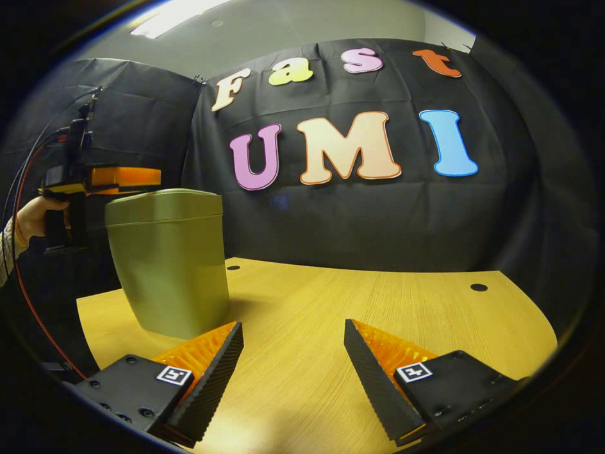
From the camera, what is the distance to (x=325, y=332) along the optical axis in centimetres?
34.5

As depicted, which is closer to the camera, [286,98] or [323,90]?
[323,90]

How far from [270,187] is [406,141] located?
1.899 ft

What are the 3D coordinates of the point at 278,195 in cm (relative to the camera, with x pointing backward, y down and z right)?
(-83.1, -14.7, -9.9)

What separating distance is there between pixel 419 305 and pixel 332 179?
547 millimetres

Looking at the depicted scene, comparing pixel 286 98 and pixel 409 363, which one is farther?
pixel 286 98

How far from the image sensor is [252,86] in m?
0.849

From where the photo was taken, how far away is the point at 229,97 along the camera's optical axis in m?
0.923

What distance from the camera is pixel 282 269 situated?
2.645ft

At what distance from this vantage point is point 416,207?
0.594 metres

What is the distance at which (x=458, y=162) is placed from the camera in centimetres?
49.5

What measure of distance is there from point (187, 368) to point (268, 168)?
0.861 m

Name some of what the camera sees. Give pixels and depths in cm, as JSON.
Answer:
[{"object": "garbage bin", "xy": [168, 265], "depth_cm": 26.0}, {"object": "wooden table", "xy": [370, 304], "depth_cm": 44.7}]

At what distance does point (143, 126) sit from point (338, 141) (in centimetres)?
100.3

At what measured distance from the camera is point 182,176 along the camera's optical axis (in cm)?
98.8

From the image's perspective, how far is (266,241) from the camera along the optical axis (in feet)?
2.962

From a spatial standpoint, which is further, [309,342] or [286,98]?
[286,98]

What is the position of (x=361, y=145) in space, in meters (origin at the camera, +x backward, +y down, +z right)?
(-0.650, -0.331, 0.211)
